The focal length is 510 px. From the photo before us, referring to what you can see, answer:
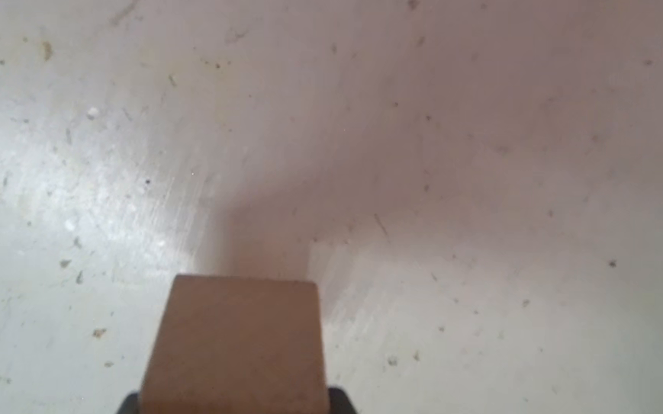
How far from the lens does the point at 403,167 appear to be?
0.120m

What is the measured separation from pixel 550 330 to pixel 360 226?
0.185 ft

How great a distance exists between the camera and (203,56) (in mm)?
101

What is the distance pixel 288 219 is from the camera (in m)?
0.122

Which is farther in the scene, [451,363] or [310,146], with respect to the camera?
[451,363]

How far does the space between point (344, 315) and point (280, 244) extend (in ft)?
0.083

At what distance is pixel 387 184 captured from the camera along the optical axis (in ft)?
0.396

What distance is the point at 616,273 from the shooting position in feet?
0.457

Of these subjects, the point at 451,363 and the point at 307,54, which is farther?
the point at 451,363

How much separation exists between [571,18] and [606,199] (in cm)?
4.1

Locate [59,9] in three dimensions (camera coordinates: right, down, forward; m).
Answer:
(-0.055, -0.037, 0.092)

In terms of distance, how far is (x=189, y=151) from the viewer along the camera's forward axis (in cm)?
11.1

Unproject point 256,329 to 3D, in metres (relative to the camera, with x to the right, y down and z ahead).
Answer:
(-0.015, 0.021, 0.099)

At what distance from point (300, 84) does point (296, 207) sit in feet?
0.090

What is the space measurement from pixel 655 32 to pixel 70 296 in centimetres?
14.2

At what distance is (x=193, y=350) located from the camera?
0.092 metres

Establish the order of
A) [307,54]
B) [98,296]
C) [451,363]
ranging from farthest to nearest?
[451,363] → [98,296] → [307,54]

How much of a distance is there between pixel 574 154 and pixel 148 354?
11.2 cm

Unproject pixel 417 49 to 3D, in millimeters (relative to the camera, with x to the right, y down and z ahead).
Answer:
(17, -31, 108)

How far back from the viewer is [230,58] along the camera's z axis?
4.03 inches

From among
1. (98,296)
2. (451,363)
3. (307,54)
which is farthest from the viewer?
(451,363)

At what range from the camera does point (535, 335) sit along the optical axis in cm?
14.6
